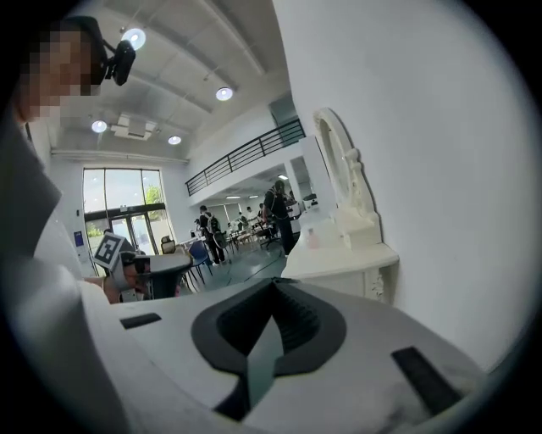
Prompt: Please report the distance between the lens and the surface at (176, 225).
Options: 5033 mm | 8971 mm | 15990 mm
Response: 5033 mm

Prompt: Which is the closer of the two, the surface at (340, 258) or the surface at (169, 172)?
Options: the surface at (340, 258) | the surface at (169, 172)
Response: the surface at (340, 258)

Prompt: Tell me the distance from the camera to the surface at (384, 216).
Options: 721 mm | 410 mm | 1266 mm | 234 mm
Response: 410 mm

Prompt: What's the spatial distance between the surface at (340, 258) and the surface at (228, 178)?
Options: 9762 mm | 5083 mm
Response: 5083 mm

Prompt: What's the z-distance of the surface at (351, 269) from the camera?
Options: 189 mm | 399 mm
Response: 399 mm

